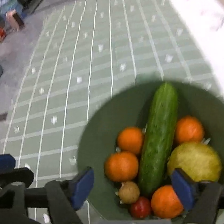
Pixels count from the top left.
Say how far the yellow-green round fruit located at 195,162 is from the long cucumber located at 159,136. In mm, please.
approx. 56 millimeters
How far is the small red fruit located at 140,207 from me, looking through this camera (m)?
approx. 0.225 meters
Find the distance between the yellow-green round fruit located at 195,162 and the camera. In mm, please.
approx. 215 millimeters
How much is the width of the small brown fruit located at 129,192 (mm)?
approx. 26 millimeters
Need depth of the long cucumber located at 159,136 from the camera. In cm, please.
approx. 24.7 centimeters
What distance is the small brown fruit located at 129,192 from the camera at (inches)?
approx. 9.0 inches
